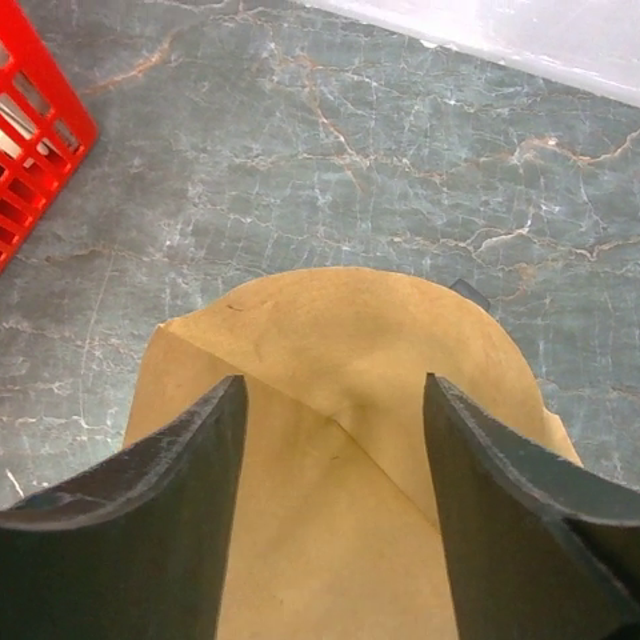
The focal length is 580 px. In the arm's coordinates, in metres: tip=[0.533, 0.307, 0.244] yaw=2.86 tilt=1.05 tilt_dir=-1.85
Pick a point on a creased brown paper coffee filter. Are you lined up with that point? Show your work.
Creased brown paper coffee filter: pixel (334, 336)
Spot straight below the gripper: (333, 389)
Gap right in the image ≈ 0.001 m
Gap up in the image ≈ 0.012 m
Image right, in the arm's axes = (cos(yaw), sin(yaw)) = (cos(2.86), sin(2.86)) = (-0.961, 0.278)
Image up, in the arm's axes = (-sin(yaw), cos(yaw)) = (-0.278, -0.961)
Move = gap right × image right + gap up × image up = 0.001 × (-0.961, 0.278) + 0.012 × (-0.278, -0.961) = (-0.004, -0.011) m
Target = tip + move = (0.533, 0.307) + (-0.004, -0.011) = (0.529, 0.296) m
Length of the move = √((-0.004)² + (-0.011)²) = 0.012 m
Lined up (within 0.02 m)? 0.012 < 0.02, so yes
